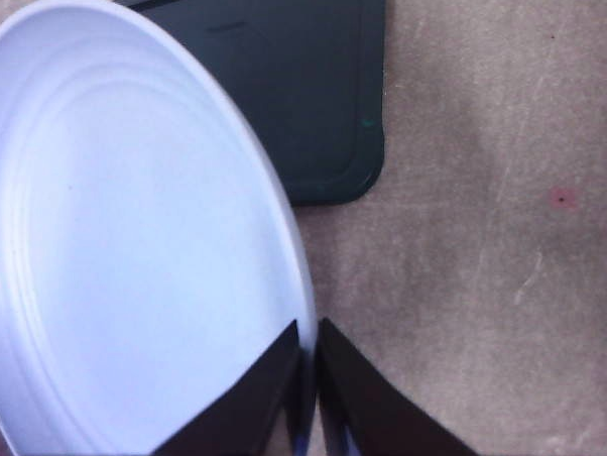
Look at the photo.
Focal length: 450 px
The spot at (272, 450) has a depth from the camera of 0.071 m.
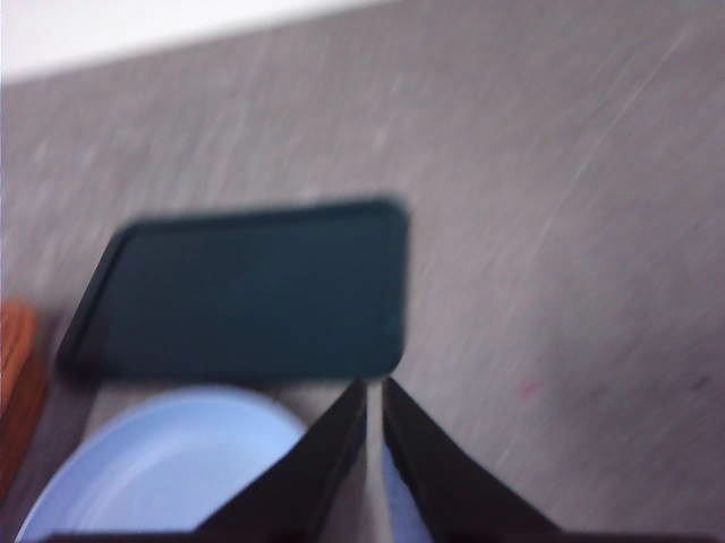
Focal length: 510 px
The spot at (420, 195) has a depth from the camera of 0.422 m.
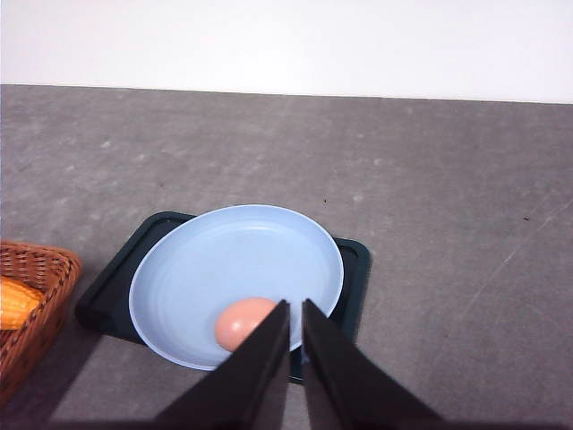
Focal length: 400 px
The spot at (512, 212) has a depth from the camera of 0.473 m.
